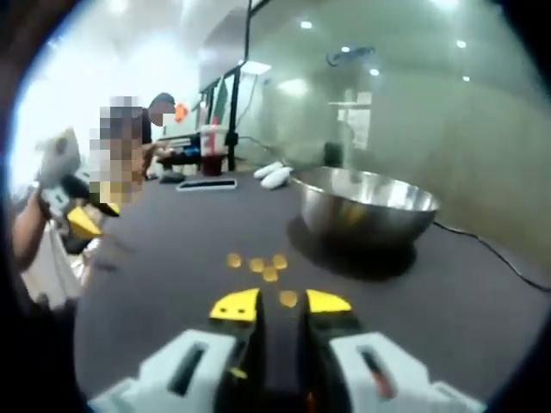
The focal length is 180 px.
Let me know the depth of the spot at column 226, row 253. About 20.4 cm
What's the range from the camera to the spot at column 361, row 347? About 4.7 cm
Identify whichever of the spot at column 249, row 229 and the spot at column 235, row 188 lies farther from the camera. The spot at column 235, row 188
